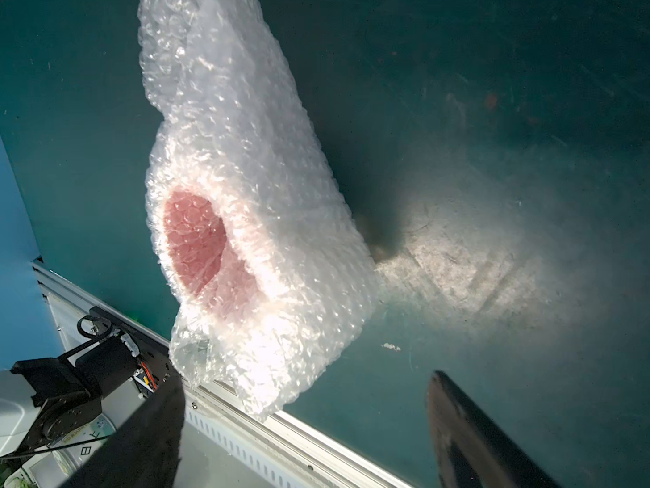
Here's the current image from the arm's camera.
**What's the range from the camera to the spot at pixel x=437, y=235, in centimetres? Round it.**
I'd say 19 cm.

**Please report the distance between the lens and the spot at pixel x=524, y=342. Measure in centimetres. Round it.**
Its depth is about 19 cm.

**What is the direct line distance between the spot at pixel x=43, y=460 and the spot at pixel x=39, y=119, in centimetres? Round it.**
roughly 69 cm

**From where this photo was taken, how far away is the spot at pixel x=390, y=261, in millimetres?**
The depth is 206 mm.

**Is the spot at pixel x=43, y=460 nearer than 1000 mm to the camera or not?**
yes

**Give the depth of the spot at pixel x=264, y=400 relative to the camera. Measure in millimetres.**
Looks like 149 mm.

